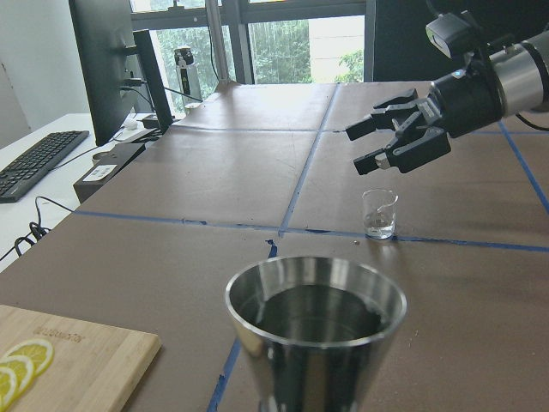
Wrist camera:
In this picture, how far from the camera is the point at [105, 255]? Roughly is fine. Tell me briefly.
0.62 m or so.

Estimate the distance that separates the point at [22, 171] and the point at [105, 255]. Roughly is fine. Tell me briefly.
Straight line: 0.70 m.

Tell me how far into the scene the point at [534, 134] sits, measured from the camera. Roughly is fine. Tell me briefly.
Depth: 0.83 m.

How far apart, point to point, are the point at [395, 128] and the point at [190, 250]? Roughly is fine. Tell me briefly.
Close to 0.35 m.

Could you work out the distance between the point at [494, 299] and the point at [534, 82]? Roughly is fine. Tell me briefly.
Roughly 0.25 m.

